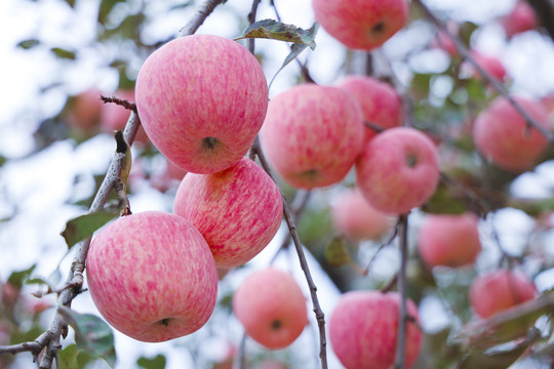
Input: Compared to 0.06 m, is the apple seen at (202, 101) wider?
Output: Yes
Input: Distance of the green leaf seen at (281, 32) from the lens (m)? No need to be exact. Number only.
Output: 0.57
